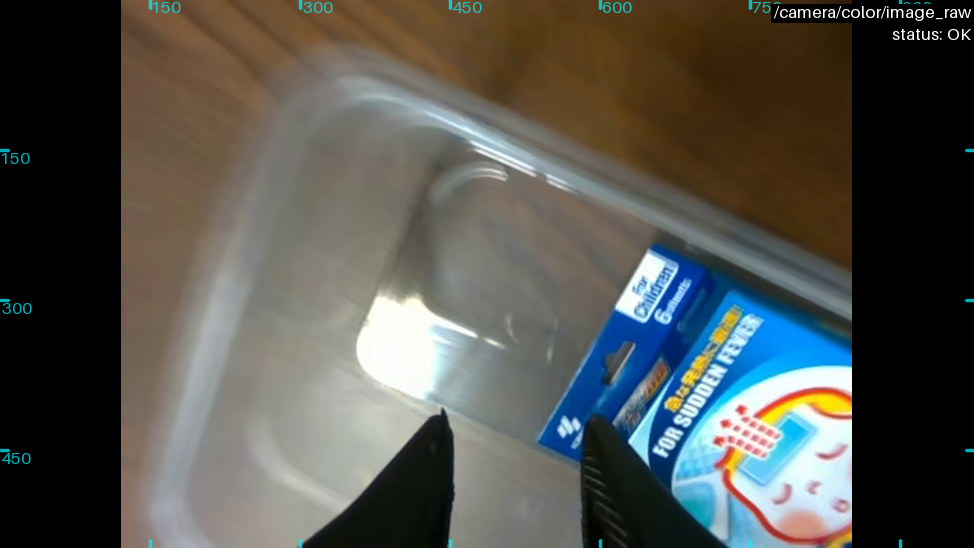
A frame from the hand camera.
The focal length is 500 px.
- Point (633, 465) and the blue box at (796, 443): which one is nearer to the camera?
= point (633, 465)
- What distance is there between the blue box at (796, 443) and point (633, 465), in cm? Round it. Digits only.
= 12
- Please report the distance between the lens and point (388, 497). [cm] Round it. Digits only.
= 6
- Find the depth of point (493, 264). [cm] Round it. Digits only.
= 20
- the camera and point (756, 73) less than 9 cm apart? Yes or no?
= no
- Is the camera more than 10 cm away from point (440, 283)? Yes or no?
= yes
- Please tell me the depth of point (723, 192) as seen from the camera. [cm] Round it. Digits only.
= 18
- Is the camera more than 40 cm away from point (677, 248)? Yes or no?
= no
